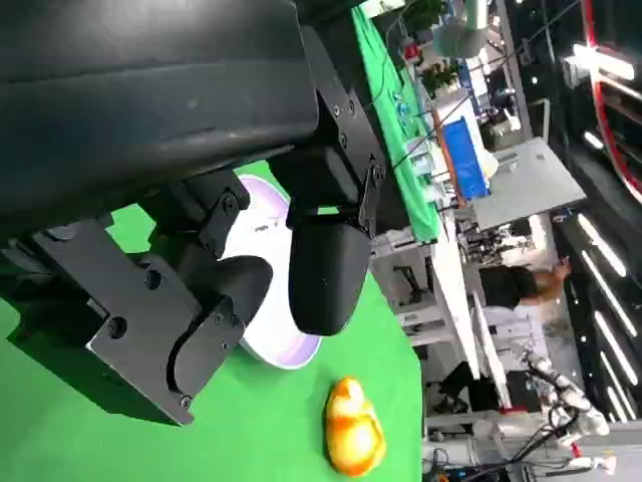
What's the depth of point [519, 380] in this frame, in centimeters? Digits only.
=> 271.1
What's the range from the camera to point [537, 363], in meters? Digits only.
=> 2.452
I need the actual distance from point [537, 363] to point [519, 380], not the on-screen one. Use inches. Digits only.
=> 12.9
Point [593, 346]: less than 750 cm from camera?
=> Yes
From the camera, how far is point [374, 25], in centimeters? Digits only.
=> 115.0
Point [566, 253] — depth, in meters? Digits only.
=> 5.149
